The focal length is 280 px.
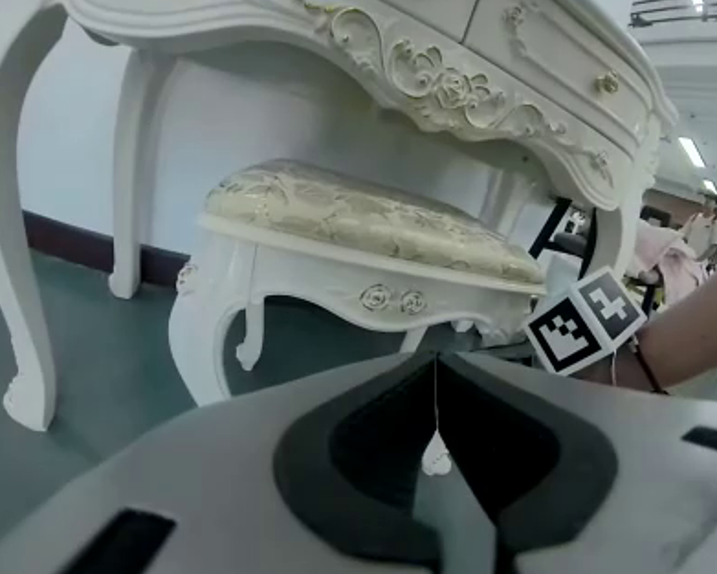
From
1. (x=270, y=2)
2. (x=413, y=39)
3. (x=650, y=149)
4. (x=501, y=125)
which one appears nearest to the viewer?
(x=270, y=2)

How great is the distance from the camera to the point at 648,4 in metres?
0.934

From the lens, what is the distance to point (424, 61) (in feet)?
0.626

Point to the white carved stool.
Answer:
(365, 231)

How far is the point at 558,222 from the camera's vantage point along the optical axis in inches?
23.76

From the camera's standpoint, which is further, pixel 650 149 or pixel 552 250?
pixel 552 250

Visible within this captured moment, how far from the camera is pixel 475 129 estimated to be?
232mm

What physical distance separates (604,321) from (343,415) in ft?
0.706

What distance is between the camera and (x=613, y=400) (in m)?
0.059

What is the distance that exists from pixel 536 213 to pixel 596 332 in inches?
25.29

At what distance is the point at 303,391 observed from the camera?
3.69 inches

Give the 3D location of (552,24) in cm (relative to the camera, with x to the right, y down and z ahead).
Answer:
(20.5, -29.0, 17.0)

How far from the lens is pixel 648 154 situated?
288 mm

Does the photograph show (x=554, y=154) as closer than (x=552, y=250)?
Yes

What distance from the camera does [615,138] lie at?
241 mm

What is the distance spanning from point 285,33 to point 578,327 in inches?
13.36

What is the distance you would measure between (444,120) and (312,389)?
24.9 centimetres

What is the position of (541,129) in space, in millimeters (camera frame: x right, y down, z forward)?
(206, -177, 237)
